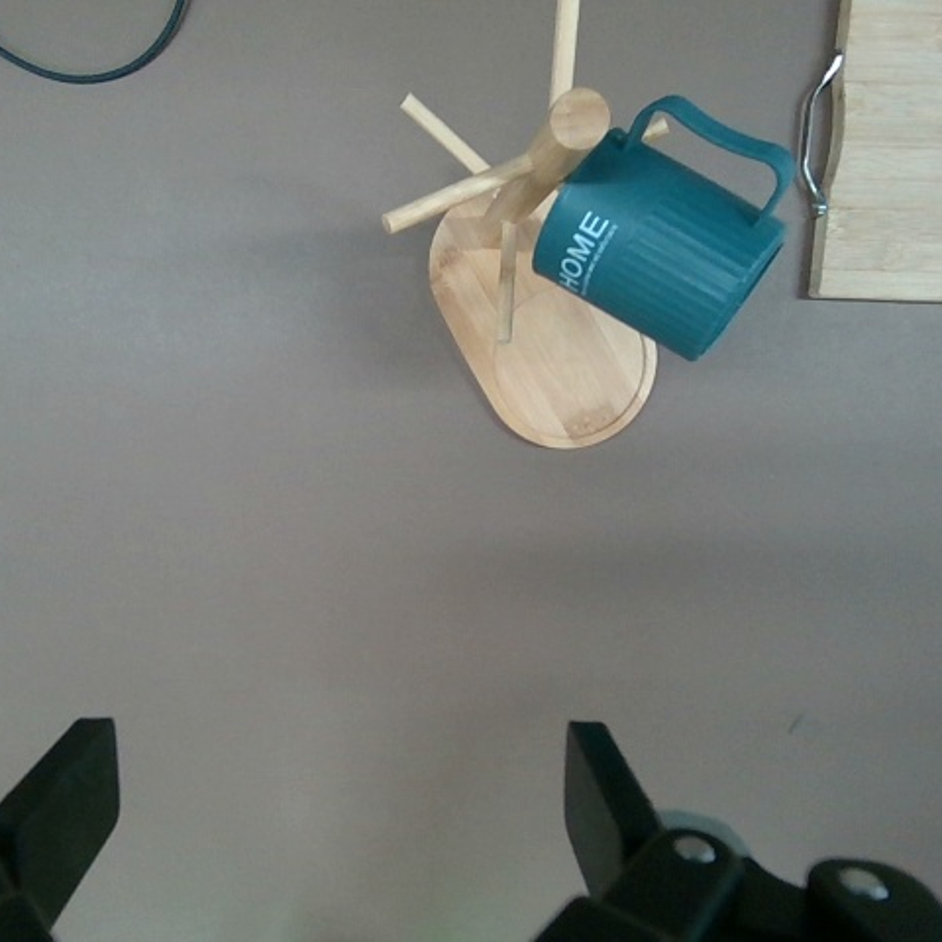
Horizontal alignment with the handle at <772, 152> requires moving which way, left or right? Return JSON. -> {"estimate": "right"}
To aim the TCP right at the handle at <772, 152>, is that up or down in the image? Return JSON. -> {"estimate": "up"}
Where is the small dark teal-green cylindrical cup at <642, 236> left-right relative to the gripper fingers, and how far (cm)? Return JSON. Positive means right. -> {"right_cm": 12.7}
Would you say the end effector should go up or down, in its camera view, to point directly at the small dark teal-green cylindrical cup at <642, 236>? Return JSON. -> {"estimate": "up"}
